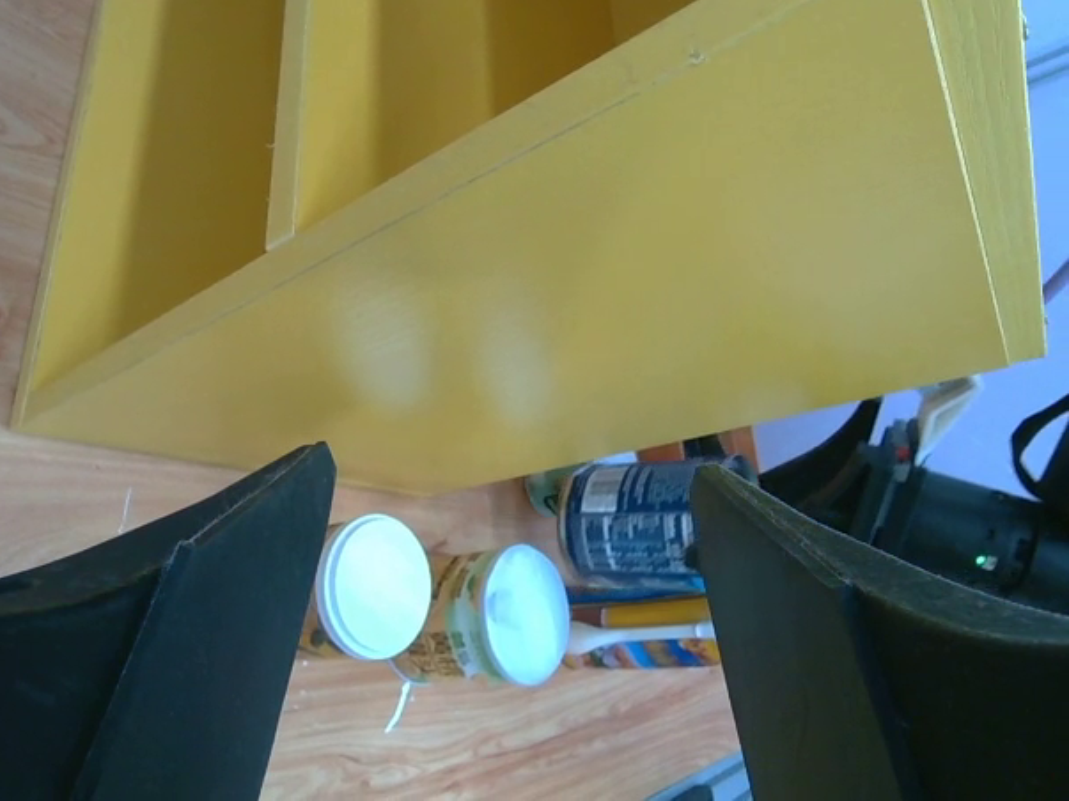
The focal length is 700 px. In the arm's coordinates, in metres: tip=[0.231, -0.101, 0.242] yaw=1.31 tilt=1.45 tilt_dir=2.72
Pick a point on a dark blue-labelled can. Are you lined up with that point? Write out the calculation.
Dark blue-labelled can: pixel (626, 527)
Where the gripper would land, going straight down: (53, 591)
Gap right in the picture ≈ 0.263 m
Gap up in the picture ≈ 0.073 m
Picture right, in the arm's axes = (cos(yaw), sin(yaw)) = (cos(1.31), sin(1.31)) = (0.258, 0.966)
Picture up, in the arm's axes = (-sin(yaw), cos(yaw)) = (-0.966, 0.258)
Move = gap right × picture right + gap up × picture up = 0.263 × (0.258, 0.966) + 0.073 × (-0.966, 0.258) = (-0.003, 0.273) m
New position = tip + move = (0.231, -0.101) + (-0.003, 0.273) = (0.228, 0.172) m
Length of the move = √((-0.003)² + 0.273²) = 0.273 m
Lined up (within 0.02 m)? 0.273 ≥ 0.02, so no
